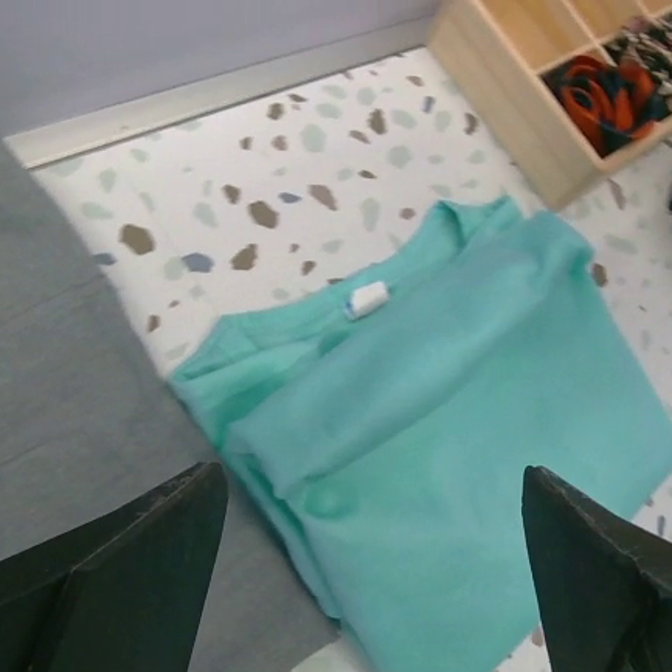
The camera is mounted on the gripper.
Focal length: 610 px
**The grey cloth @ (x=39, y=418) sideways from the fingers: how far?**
Maybe 14.9 cm left.

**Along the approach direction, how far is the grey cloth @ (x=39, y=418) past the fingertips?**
I'd say 8.0 cm.

